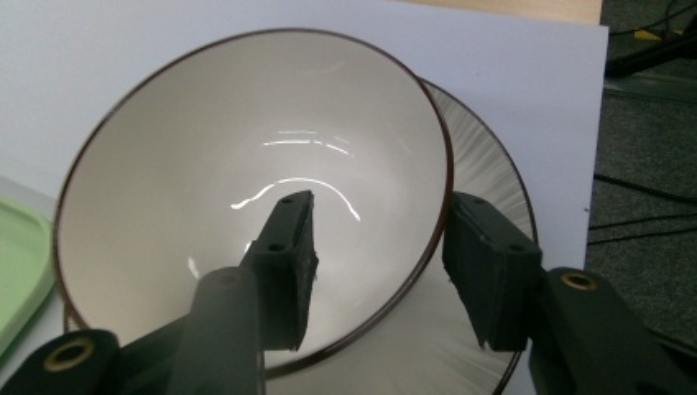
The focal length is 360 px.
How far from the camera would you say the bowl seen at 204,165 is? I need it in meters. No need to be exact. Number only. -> 0.13
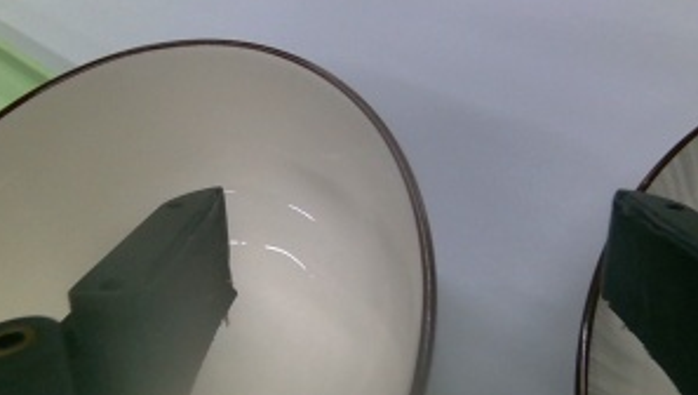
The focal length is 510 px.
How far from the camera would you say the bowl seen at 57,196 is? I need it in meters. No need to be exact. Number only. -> 0.12
